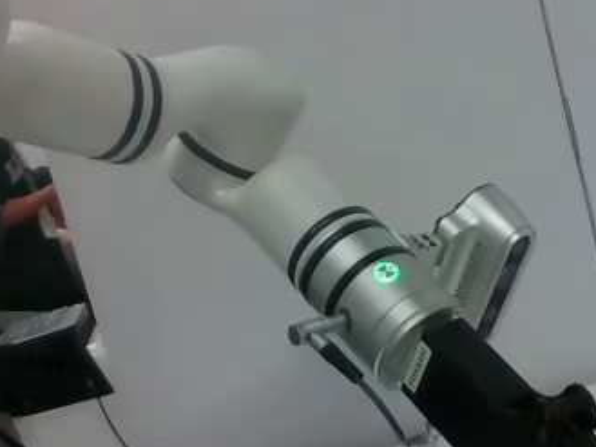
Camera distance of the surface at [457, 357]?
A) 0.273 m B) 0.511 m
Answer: B) 0.511 m
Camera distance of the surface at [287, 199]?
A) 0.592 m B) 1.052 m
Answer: A) 0.592 m
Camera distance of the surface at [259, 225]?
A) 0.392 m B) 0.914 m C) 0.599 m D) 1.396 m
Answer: C) 0.599 m
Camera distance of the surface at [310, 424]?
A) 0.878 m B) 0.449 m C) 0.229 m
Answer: A) 0.878 m
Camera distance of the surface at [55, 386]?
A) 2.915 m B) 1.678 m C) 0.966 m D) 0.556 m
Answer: B) 1.678 m
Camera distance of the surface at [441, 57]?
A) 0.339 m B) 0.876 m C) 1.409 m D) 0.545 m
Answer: B) 0.876 m
